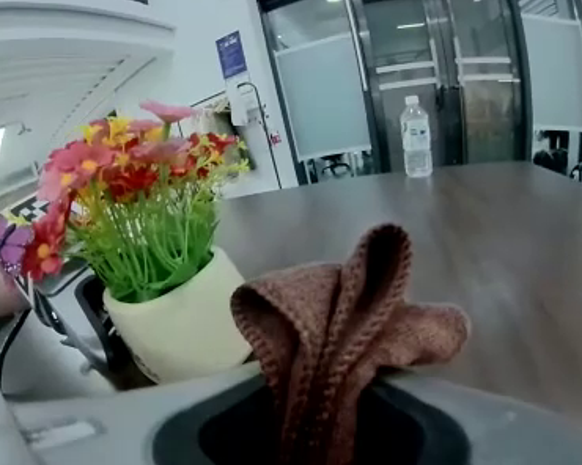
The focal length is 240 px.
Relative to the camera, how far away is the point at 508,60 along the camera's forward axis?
1.438 meters

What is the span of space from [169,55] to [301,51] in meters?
1.525

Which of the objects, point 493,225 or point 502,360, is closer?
point 502,360

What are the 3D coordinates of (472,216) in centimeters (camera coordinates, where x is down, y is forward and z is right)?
(-2.6, 28.4, 25.9)

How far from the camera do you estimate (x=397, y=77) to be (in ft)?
6.438

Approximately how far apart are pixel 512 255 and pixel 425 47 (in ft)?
8.476

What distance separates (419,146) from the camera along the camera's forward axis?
0.498 meters

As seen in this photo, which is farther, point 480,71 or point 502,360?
point 480,71

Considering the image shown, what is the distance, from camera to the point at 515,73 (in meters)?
1.451

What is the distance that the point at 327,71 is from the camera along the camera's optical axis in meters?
2.183

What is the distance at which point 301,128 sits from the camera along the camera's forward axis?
2546 millimetres

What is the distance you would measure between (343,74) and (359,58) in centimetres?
23.1

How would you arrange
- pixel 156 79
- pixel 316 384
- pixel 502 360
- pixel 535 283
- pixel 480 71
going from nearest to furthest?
pixel 316 384, pixel 502 360, pixel 535 283, pixel 480 71, pixel 156 79

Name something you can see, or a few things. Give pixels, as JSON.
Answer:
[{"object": "dark table", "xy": [568, 278]}, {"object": "brown knitted cloth", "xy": [340, 325]}, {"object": "pot", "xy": [183, 316]}, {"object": "water bottle", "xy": [414, 140]}]

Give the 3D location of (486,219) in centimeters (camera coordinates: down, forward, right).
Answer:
(-2.1, 26.7, 27.1)

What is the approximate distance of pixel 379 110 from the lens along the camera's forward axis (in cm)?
213.9

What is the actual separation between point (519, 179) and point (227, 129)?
226.9cm

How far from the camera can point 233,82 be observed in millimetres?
2225
